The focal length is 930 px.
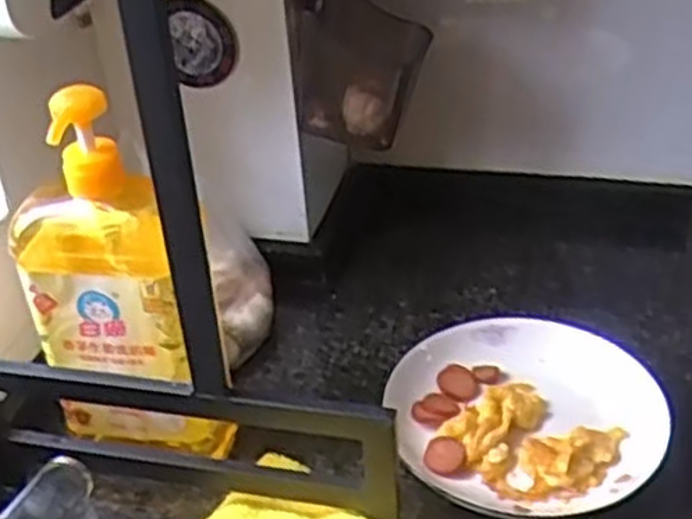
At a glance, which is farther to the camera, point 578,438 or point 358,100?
point 358,100

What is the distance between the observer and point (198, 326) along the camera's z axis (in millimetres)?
533

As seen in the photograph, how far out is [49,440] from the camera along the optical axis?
0.640 m

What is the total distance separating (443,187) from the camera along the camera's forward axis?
93.2cm

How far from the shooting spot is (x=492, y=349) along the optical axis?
28.66 inches

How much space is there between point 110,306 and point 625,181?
525 mm

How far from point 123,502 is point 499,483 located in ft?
0.857

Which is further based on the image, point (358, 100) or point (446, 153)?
point (446, 153)

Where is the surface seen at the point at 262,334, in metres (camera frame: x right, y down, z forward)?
(-0.070, 0.063, 0.776)

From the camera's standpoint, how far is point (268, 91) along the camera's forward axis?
894mm

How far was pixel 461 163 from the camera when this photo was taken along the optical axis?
3.029 ft

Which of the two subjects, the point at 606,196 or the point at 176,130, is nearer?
the point at 176,130

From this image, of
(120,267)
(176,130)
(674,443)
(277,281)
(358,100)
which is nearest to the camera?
(176,130)

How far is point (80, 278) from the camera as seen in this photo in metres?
0.578

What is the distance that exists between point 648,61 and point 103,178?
0.876 m

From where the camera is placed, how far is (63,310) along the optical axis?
1.951 ft

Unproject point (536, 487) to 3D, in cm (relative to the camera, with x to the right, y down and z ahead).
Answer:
(12.7, 15.2, 62.0)

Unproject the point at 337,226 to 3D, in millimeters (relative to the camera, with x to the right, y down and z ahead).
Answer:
(-8, -32, 897)

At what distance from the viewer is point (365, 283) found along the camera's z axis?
2.747 feet

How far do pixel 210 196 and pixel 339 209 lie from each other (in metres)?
0.167

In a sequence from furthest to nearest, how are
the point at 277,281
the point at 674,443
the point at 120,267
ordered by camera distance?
the point at 277,281 > the point at 674,443 > the point at 120,267

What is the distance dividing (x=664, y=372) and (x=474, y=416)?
0.170 metres

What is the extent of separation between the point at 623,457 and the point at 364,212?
378mm
